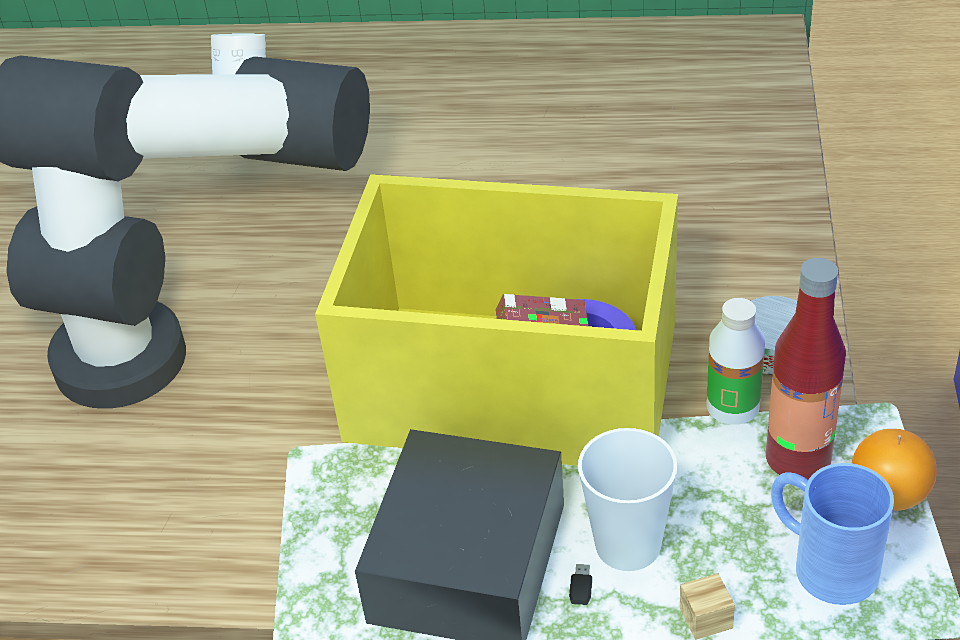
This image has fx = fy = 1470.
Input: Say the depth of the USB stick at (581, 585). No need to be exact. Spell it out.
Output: Four feet
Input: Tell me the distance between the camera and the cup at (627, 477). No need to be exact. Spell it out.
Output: Four feet
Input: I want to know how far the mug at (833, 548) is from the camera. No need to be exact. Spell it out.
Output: Four feet
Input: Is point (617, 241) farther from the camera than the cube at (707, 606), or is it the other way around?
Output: Point (617, 241)
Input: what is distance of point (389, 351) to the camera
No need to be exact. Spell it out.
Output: Four feet
